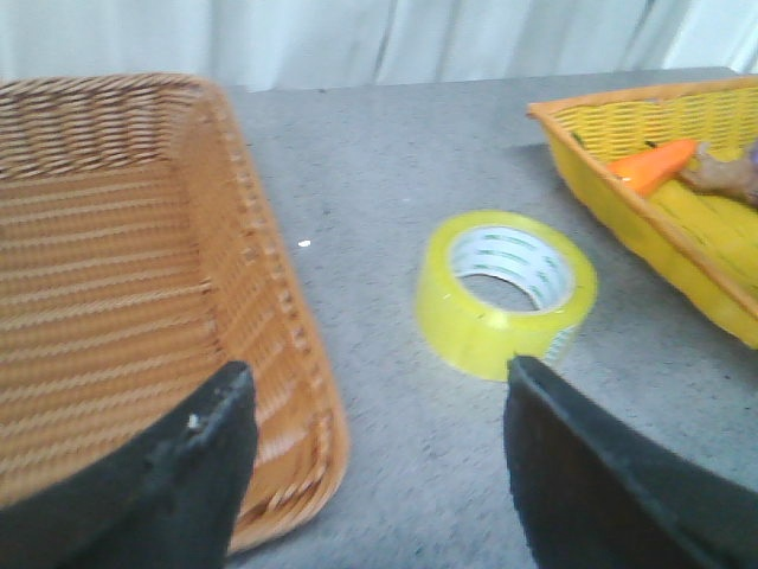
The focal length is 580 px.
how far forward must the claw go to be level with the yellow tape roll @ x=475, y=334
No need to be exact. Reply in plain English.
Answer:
The approach-axis offset between the TCP and the yellow tape roll @ x=475, y=334 is 21 centimeters.
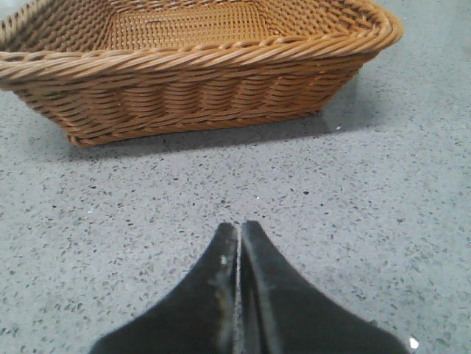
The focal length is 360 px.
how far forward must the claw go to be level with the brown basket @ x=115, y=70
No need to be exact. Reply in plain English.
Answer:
The approach-axis offset between the TCP and the brown basket @ x=115, y=70 is 8 centimeters.
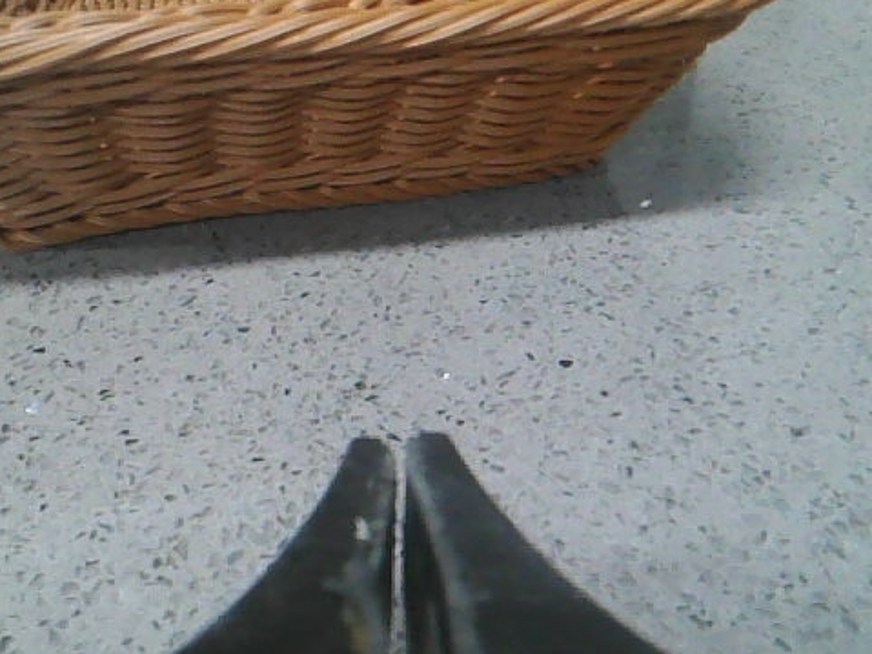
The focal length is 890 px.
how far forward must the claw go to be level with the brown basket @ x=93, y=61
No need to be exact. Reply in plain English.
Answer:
The approach-axis offset between the TCP and the brown basket @ x=93, y=61 is 8 centimeters.
